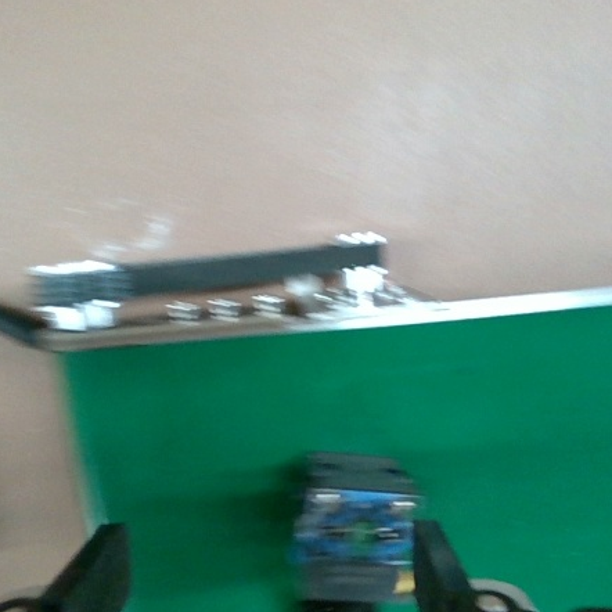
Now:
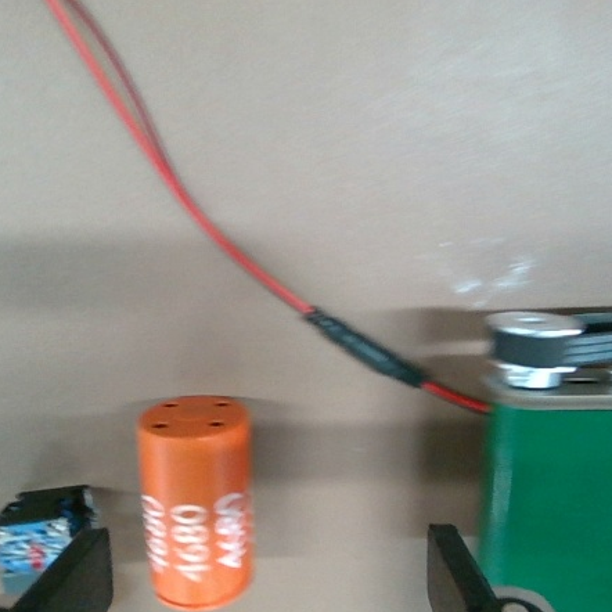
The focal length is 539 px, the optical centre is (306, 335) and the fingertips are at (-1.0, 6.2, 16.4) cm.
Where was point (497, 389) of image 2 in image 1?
[43, 334]
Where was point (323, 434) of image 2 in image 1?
out of view
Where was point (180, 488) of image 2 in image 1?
out of view
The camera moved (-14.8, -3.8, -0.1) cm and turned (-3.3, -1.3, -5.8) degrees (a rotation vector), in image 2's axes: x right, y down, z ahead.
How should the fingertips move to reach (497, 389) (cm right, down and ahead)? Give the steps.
In image 1: (43, 334)
Lens distortion: small
With the camera's turn undone = (43, 334) rotated by (3.3, 1.3, 5.8) degrees = (60, 277)
Parallax in x = 60 − 497 = -437 px
Pixels from centre = 60 − 306 = -246 px
Depth = (focal length × move right − pixels from centre × move ahead) / parallax = (539 × (-14.8) − (-246) × (-0.1)) / (-437) = (-7977.2 − 24.6) / (-437) = -8001.8 / (-437) = 18.3 cm
Right of the camera = (x − centre x) × depth / focal length = (497 − 306) × 18.3 / 539 = 6.5 cm
Down from the camera = (y − centre y) × depth / focal length = (389 − 335) × 18.3 / 539 = 1.8 cm
From the fingertips = (right, down, depth) − fingertips = (6.5, 1.8, 18.3) − (-1.0, 6.2, 16.4) = (7.5, -4.4, 1.9) cm
Between the fingers? no
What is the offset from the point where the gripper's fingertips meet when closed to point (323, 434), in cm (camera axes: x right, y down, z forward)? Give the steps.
In image 1: out of view, so can't triangulate
Depth by eye ≈ 25.1 cm
Right of the camera = (x − centre x) × depth / focal length = (323 − 306) × 25.1 / 539 = 0.8 cm
Down from the camera = (y − centre y) × depth / focal length = (434 − 335) × 25.1 / 539 = 4.6 cm
From the fingertips = (right, down, depth) − fingertips = (0.8, 4.6, 25.1) − (-1.0, 6.2, 16.4) = (1.8, -1.6, 8.7) cm
Between the fingers? no
